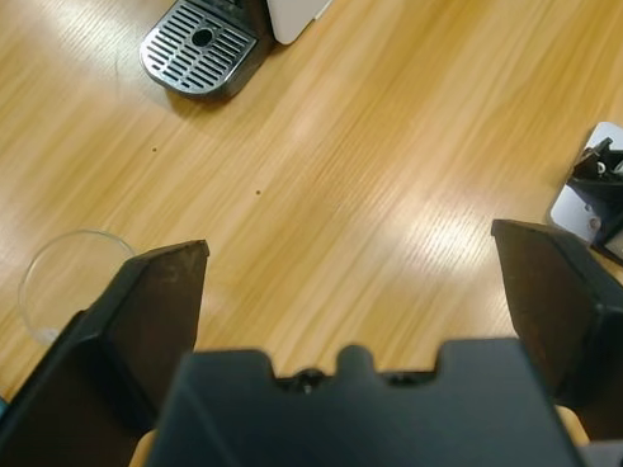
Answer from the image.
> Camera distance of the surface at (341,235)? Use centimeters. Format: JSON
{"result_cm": 31.4}
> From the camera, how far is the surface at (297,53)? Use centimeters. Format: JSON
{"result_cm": 36.7}
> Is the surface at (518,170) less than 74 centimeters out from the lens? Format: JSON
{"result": true}
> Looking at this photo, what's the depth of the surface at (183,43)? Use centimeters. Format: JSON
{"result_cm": 34.5}
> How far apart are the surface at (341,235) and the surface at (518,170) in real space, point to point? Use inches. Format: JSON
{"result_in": 6.5}
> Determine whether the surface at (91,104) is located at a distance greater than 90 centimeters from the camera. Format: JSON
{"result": false}
